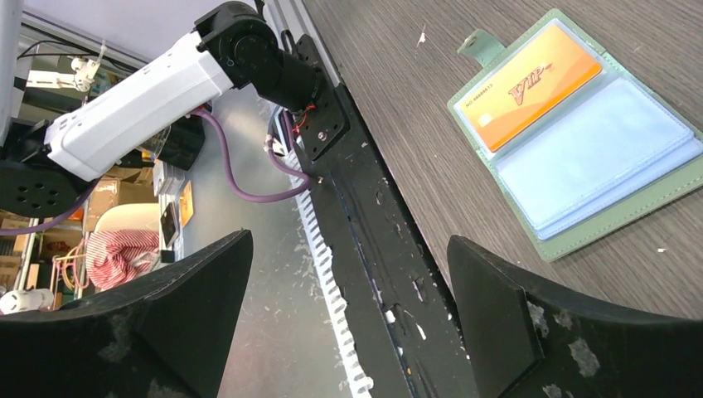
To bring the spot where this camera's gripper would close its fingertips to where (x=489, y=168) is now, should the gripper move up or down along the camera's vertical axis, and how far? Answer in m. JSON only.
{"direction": "up", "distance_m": 0.041}

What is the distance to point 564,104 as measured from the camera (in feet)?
0.781

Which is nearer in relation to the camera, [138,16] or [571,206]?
[571,206]

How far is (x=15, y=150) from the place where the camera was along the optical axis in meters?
0.359

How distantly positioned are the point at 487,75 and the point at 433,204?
113mm

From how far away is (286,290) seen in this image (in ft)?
1.409

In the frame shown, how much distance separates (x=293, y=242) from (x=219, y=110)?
1.295 feet

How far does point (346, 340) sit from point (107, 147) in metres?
0.313

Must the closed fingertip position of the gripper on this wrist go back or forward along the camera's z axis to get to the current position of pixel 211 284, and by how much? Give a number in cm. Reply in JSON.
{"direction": "back", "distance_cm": 3.9}

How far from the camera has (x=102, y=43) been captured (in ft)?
2.049

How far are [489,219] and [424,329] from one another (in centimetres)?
10.4

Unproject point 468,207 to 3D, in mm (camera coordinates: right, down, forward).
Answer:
(92, 6, 286)

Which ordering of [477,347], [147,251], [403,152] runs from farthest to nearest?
[147,251], [403,152], [477,347]

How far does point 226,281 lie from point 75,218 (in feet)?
13.732

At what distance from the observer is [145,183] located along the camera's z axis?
2.951 metres

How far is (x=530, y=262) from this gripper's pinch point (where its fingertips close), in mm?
159

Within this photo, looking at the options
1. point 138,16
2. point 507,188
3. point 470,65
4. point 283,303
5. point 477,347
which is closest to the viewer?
point 477,347

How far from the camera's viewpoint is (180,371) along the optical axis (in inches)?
3.57

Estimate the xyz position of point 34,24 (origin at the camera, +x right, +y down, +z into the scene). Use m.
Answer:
(-0.504, -0.278, 0.562)

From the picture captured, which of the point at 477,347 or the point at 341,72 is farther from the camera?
the point at 341,72

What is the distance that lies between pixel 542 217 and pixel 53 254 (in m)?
4.194

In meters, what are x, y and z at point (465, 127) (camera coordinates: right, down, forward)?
(0.091, -0.060, 0.291)

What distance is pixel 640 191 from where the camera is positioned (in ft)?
0.661

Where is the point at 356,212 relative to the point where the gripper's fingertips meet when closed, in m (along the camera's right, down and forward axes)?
(0.007, -0.004, 0.225)

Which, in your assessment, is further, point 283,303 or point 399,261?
point 283,303

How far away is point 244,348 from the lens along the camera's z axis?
0.469m

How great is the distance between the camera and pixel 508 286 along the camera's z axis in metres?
0.091
